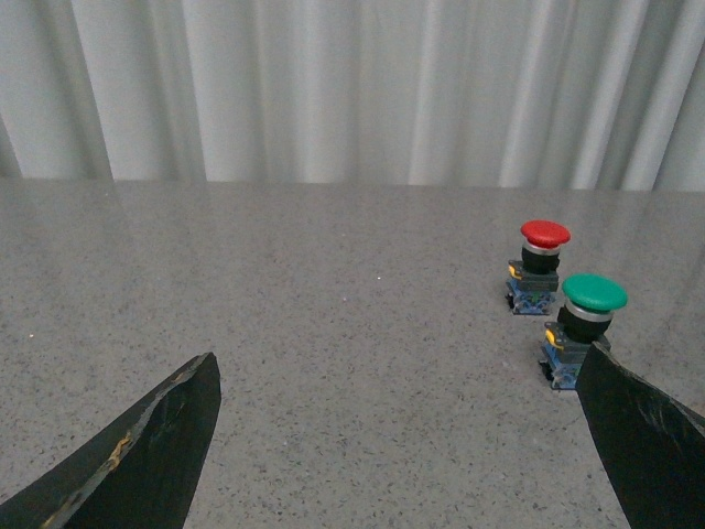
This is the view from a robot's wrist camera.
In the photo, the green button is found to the right of the gripper.
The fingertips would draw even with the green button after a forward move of 156 millimeters.
